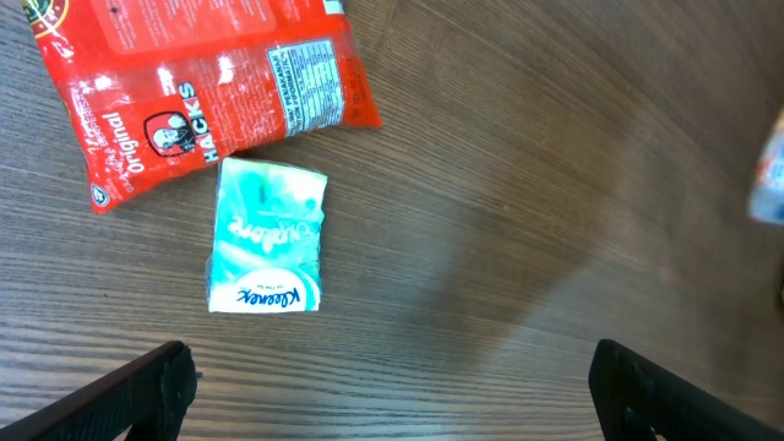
If the gripper was sweeping leftward in the camera view to line up with the packet at 262,267 and stopped now, which describes its error, overshot or stopped short?
Answer: stopped short
Poking the packet at 262,267 so it moves toward the image's vertical centre line: right or left side?
Answer: left
